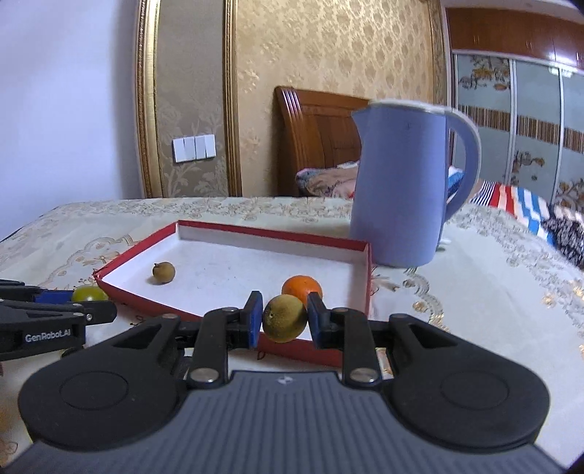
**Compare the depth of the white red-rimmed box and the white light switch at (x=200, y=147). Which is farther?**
Comparing the white red-rimmed box with the white light switch at (x=200, y=147), the object at greater depth is the white light switch.

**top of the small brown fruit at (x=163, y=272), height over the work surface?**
Measured up from the work surface, the highest point of the small brown fruit at (x=163, y=272) is at 25 millimetres.

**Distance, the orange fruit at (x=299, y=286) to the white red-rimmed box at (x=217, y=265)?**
Taking depth into account, the orange fruit at (x=299, y=286) and the white red-rimmed box at (x=217, y=265) are 153 millimetres apart.

